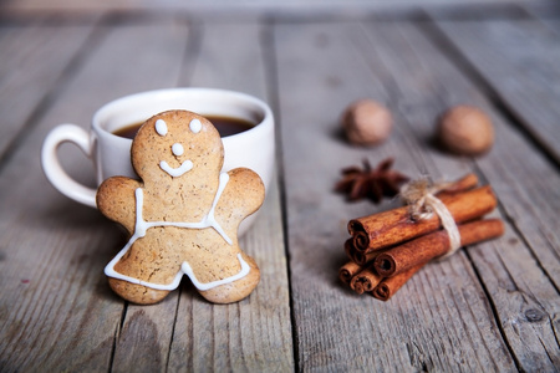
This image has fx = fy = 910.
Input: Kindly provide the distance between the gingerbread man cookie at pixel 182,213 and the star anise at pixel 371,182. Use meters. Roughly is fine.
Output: about 0.15 meters
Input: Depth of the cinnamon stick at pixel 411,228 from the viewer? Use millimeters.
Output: about 405 millimeters
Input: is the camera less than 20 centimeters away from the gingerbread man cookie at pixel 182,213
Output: no
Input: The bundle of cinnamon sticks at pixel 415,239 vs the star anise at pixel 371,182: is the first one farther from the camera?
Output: no
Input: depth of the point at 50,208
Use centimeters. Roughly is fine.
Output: about 48 centimeters
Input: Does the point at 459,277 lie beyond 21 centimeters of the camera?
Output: yes
